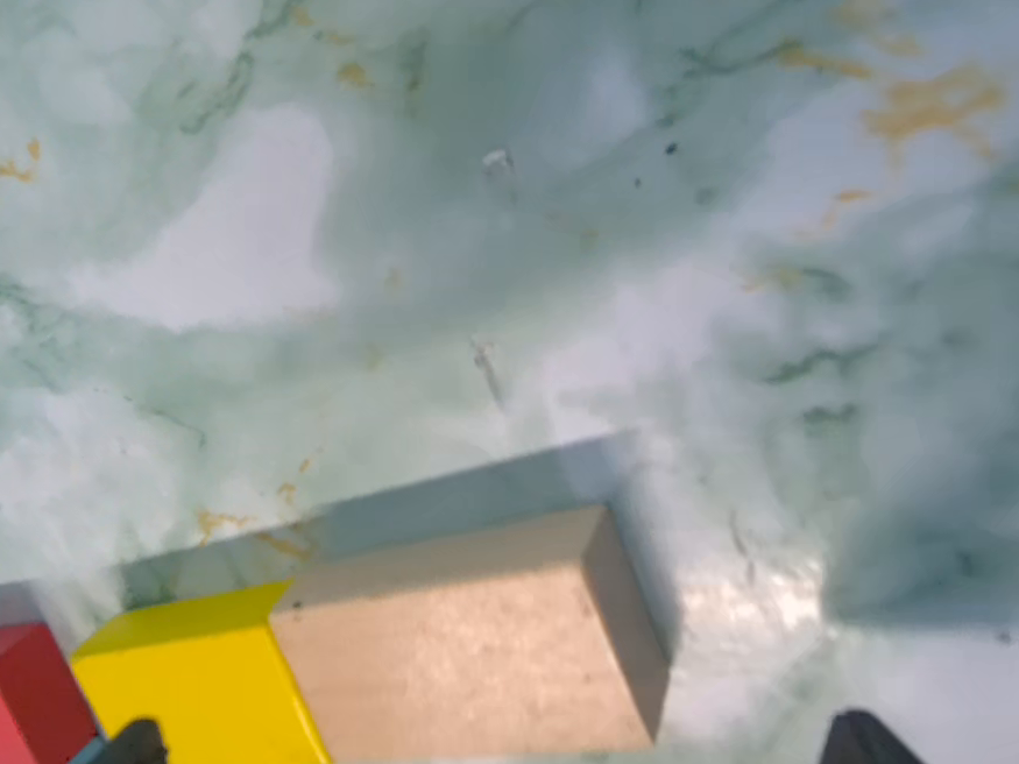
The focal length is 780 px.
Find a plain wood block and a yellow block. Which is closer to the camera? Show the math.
Plain wood block: pixel (458, 645), depth ≈ 11.4 cm
Yellow block: pixel (186, 665), depth ≈ 13.9 cm
Compare the depths: 11.4 < 13.9
Closer: plain wood block
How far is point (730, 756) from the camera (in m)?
0.118
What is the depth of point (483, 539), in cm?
12.0
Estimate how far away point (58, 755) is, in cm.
17.5
